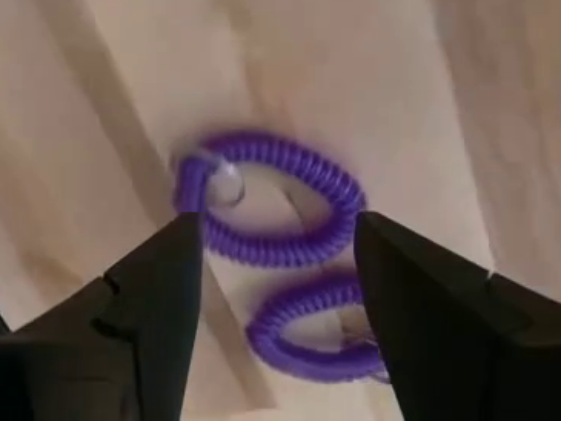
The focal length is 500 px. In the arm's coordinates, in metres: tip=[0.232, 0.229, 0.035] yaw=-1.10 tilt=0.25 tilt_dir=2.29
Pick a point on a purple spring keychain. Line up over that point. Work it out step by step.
Purple spring keychain: at (242, 146)
Going straight down, the gripper lands at: (303, 159)
Error right in the picture: about -0.018 m
Error up in the picture: about 0.001 m
Picture right, in the arm's axes = (cos(yaw), sin(yaw)) = (cos(-1.10), sin(-1.10)) = (0.454, -0.891)
Picture up, in the arm's axes = (-sin(yaw), cos(yaw)) = (0.891, 0.454)
Move = error right * picture right + error up * picture up = -0.018 * (0.454, -0.891) + 0.001 * (0.891, 0.454) = (-0.007, 0.016) m
New position = tip + move = (0.232, 0.229) + (-0.007, 0.016) = (0.225, 0.245) m
Distance to move = sqrt((-0.007)^2 + 0.016^2) = 0.017 m
Lined up before the move (within 0.02 m)? 0.017 < 0.02, so yes
